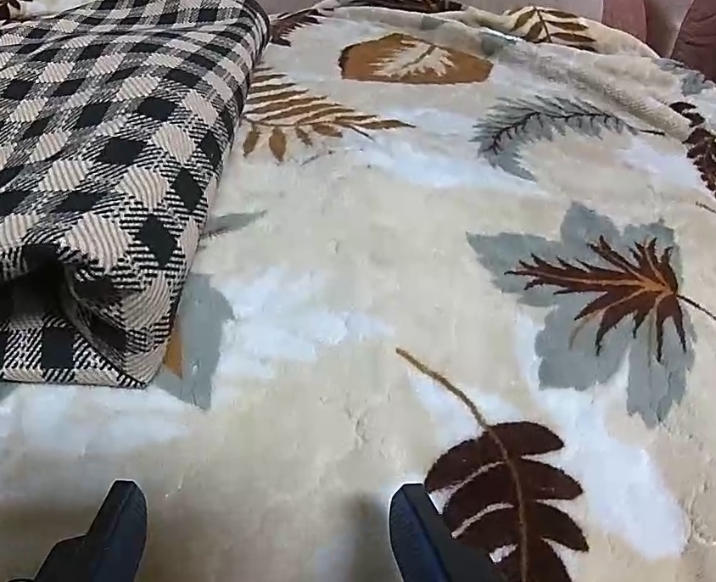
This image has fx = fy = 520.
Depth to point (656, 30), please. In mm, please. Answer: ~612 millimetres
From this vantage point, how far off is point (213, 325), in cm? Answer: ~18 centimetres
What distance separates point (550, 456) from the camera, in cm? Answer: ~16 centimetres
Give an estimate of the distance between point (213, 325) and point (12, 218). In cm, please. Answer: ~8 centimetres
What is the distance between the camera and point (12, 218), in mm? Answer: ~119 millimetres
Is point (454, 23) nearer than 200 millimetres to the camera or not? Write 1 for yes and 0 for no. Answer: 0
